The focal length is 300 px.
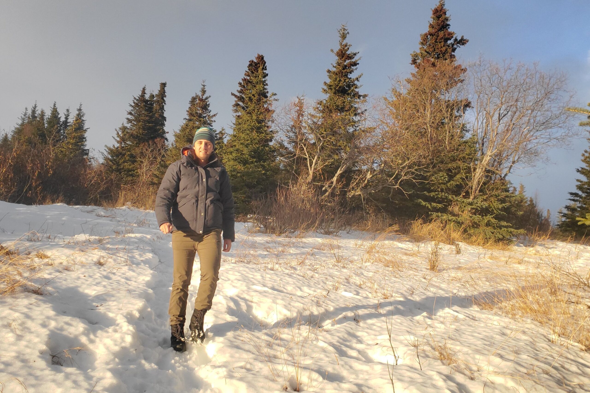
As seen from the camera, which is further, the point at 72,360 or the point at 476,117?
the point at 476,117

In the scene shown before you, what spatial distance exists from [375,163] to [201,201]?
12.4 metres

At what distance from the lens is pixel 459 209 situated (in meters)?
14.3

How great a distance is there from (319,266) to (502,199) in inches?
482

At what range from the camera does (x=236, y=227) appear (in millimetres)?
10375

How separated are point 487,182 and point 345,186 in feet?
22.0

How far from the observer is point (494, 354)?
2580 mm

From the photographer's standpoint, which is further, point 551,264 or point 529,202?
point 529,202

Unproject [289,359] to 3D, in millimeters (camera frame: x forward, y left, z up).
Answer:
(2553, 44, -1374)

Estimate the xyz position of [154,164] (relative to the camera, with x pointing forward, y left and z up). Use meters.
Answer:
(21.34, 9.94, 2.27)

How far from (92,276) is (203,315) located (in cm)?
181

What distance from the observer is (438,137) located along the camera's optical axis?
1570 cm

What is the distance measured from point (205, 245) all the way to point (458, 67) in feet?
59.4

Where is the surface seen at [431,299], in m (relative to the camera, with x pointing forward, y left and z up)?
(4.50, -2.03, -1.53)

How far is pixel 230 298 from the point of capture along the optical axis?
12.3 feet

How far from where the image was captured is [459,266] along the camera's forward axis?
267 inches

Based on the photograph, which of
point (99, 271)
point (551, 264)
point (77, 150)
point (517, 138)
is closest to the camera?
point (99, 271)

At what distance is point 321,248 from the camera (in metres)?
7.62

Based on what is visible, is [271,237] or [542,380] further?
[271,237]

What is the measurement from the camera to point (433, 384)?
2.14 metres

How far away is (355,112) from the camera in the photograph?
16922 millimetres

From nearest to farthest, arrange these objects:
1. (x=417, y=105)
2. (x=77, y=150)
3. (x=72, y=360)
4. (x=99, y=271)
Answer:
1. (x=72, y=360)
2. (x=99, y=271)
3. (x=417, y=105)
4. (x=77, y=150)

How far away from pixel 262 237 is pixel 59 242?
4837 mm
